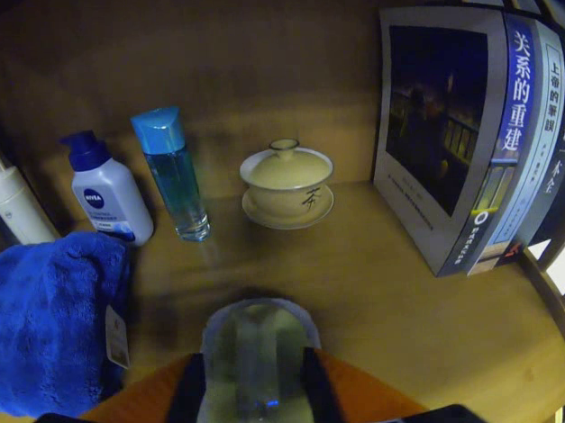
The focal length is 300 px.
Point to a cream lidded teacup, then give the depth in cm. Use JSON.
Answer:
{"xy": [287, 176], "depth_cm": 26.2}

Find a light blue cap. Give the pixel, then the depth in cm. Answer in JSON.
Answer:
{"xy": [159, 131], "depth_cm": 21.1}

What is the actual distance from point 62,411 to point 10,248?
204 mm

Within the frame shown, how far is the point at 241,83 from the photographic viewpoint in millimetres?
274

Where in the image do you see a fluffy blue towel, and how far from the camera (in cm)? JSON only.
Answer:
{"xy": [40, 325], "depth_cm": 13.0}

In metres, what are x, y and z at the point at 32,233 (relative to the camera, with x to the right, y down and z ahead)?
(-0.270, 0.019, 0.237)

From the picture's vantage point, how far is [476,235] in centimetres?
19.4

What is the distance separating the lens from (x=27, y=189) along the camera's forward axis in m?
0.229

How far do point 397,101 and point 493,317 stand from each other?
0.237 metres

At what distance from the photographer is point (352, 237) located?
0.287 meters

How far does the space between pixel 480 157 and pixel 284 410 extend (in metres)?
0.203

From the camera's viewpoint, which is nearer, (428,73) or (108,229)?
(428,73)

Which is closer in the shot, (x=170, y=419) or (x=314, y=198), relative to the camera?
(x=170, y=419)

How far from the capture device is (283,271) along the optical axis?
25.3cm

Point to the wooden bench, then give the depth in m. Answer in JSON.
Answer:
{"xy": [387, 302], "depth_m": 0.217}

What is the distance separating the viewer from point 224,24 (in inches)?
9.02

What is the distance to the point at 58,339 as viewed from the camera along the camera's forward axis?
0.123 m

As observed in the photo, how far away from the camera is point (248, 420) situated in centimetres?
10.1

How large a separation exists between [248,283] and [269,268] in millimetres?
26

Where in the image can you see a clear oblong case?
(256, 383)

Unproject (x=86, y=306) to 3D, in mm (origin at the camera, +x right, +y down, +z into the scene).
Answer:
(-125, 67, 148)

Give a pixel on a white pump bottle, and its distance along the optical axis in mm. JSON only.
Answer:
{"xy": [8, 190], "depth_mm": 204}

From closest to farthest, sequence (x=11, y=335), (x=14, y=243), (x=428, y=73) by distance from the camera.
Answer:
(x=11, y=335)
(x=428, y=73)
(x=14, y=243)
